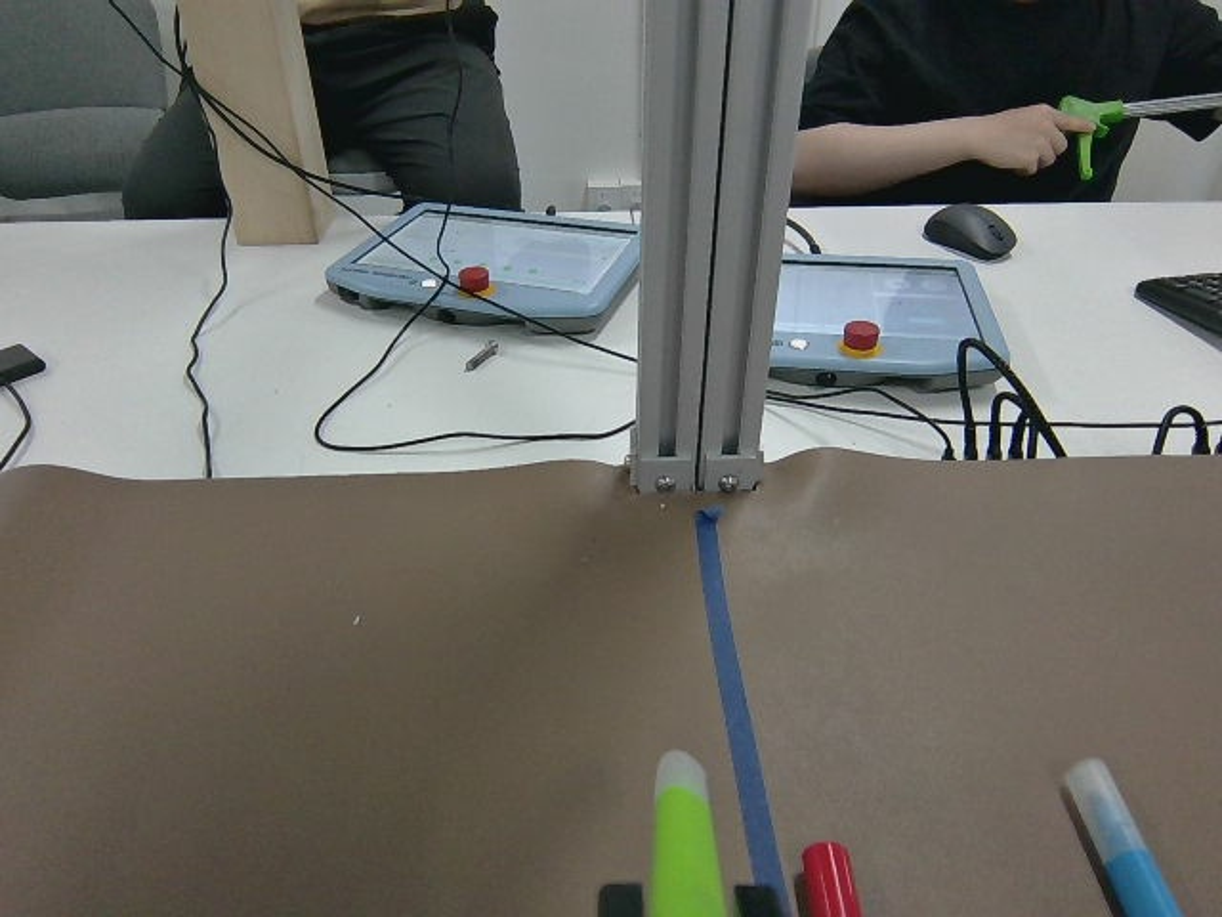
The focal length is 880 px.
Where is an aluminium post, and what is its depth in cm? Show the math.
Pixel: (699, 230)
Opposite edges: (643, 243), (782, 248)
Span in the image = sqrt((782 - 643)**2 + (248 - 243)**2) = 139 px
Real span ~ 6.1 cm
Distance from the camera = focal length * real span / span in the image = 880 * 6.1 / 139 = 38.6 cm
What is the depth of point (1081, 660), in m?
0.371
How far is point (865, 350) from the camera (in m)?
0.741
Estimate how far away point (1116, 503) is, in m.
0.458
